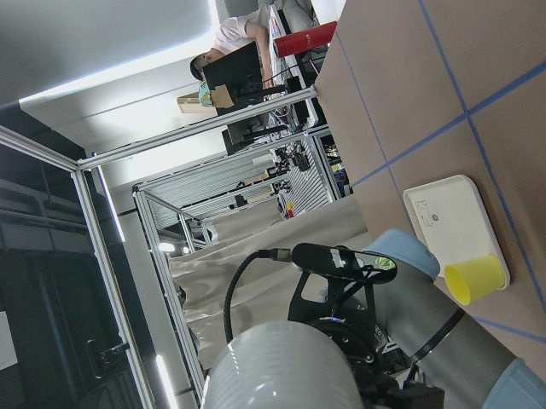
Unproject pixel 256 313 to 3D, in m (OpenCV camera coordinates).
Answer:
(-0.086, 0.536, 1.921)

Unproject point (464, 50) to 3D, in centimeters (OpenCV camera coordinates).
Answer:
(29.3, -23.5, 60.5)

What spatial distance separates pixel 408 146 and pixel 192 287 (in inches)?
53.32

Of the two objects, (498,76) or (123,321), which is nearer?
(498,76)

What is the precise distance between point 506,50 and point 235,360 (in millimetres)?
529

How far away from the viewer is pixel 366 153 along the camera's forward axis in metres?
1.170

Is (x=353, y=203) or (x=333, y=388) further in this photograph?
(x=353, y=203)

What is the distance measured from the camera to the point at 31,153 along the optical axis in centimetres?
110.3

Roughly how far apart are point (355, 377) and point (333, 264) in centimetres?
10.4

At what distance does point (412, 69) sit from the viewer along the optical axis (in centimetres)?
76.9

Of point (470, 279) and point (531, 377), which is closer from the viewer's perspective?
point (531, 377)

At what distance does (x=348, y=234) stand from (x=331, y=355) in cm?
171.6

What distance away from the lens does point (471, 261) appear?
703 millimetres

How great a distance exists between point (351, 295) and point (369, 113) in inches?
30.50

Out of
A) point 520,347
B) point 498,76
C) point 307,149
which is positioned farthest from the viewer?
point 307,149

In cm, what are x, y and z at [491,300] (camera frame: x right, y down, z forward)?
(42.5, 19.0, 76.9)

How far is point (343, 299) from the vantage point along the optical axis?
1.201 feet

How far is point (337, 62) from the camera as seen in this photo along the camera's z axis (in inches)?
45.49

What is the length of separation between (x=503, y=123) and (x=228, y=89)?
187.7cm

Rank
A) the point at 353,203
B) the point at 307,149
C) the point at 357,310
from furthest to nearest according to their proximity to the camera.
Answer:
the point at 307,149 → the point at 353,203 → the point at 357,310

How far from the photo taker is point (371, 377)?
301 millimetres

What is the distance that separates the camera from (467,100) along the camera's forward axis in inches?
25.12

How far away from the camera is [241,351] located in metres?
0.259
